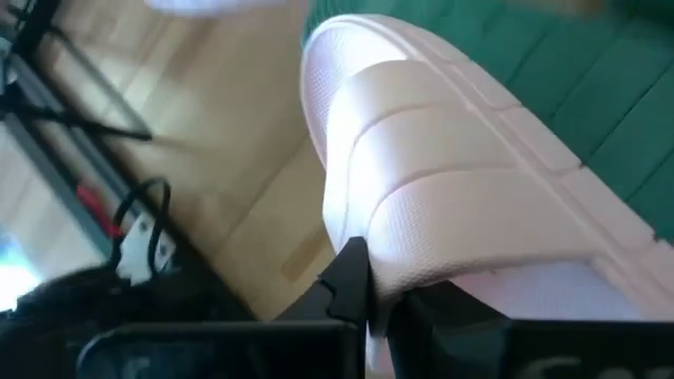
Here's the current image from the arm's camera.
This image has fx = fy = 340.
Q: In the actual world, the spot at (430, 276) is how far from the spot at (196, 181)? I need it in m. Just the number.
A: 0.274
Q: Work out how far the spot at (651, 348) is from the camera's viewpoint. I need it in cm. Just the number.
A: 3.5
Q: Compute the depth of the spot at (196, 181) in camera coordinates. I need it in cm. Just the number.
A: 30.4
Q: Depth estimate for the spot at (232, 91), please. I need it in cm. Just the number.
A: 29.7
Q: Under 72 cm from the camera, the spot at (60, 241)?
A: yes
